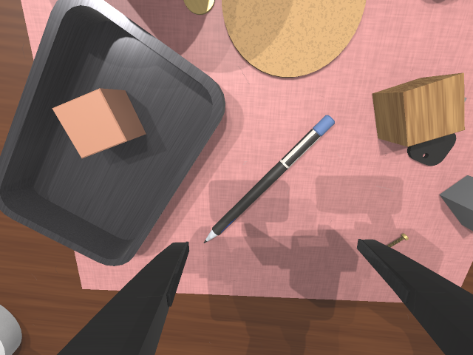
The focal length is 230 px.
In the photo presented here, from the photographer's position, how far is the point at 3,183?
0.151 metres

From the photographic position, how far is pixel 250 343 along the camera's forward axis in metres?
0.235

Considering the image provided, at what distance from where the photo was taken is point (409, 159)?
0.563ft

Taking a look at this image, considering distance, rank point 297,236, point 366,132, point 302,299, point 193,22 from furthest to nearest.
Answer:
point 302,299, point 297,236, point 366,132, point 193,22

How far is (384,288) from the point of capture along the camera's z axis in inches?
8.28

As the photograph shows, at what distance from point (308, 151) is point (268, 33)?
82 mm

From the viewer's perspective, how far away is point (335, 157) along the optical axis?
0.172 m

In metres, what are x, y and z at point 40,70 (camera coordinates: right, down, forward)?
(-0.109, -0.059, 0.128)

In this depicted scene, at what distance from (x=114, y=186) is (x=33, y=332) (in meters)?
0.194

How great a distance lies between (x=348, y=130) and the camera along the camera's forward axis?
16.5cm

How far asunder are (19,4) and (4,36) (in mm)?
23

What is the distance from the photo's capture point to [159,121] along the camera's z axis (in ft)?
0.529

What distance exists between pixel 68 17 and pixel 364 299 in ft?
0.992

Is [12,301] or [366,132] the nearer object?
[366,132]

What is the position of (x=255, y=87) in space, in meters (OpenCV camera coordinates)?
(0.013, -0.061, 0.156)

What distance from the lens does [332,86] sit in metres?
0.156

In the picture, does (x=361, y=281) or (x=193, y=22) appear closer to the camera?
(x=193, y=22)
